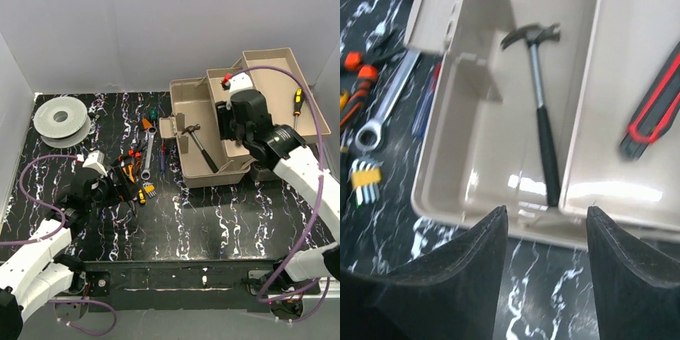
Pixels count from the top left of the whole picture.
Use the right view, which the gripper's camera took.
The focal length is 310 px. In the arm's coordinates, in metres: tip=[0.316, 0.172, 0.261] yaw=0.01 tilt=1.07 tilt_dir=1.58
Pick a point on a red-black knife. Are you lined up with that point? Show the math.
Red-black knife: at (674, 85)
Where the gripper would land if lowered straight down: (548, 223)
Offset right in the picture ≈ 0.111 m
Offset up in the picture ≈ 0.115 m
Picture right, in the arm's axes = (cos(yaw), sin(yaw)) = (cos(0.01), sin(0.01)) = (1.000, 0.010)
Picture up, in the arm's axes = (-sin(yaw), cos(yaw)) = (-0.010, 1.000)
Move = offset right · picture right + offset up · picture up = 0.111 · (1.000, 0.010) + 0.115 · (-0.010, 1.000) = (0.110, 0.116) m
Target = tip + move = (0.316, 0.172) + (0.110, 0.116) = (0.426, 0.288) m
Distance to move = √(0.110² + 0.116²) = 0.160 m
Lined up (within 0.02 m)? 0.160 ≥ 0.02, so no
